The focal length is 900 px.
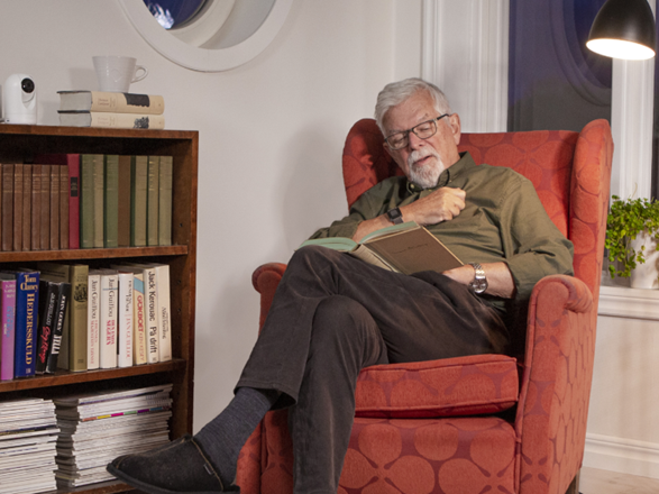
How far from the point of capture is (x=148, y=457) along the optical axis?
169 centimetres

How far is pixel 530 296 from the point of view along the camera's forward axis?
1945mm

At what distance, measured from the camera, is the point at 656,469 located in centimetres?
274

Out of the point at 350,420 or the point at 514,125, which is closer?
the point at 350,420

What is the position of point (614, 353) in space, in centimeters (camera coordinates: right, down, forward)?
(89, 33, 281)

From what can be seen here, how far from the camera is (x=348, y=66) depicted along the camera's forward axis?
316 cm

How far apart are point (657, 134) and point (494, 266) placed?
1109 mm

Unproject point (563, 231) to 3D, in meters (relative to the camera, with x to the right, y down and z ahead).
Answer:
(0.62, -0.04, 2.40)

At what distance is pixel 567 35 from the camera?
3047 mm

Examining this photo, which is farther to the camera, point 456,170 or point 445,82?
point 445,82

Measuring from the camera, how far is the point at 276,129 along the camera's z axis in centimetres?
293

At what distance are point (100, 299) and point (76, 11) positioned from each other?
791mm

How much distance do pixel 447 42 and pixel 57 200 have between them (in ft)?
5.48

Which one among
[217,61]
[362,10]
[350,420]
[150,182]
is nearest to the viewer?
[350,420]

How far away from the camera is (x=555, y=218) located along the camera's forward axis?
7.84ft

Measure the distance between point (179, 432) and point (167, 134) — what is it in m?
0.74

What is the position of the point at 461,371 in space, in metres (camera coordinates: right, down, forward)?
(0.27, 0.25, 1.84)

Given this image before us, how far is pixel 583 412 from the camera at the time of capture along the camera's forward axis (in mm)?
2119

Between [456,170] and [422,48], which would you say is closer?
[456,170]

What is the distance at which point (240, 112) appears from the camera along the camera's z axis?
9.22 feet

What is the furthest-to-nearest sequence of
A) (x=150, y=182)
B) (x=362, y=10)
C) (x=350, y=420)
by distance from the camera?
(x=362, y=10)
(x=150, y=182)
(x=350, y=420)

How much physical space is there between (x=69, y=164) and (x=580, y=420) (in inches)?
52.0

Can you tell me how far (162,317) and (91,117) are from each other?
52 cm
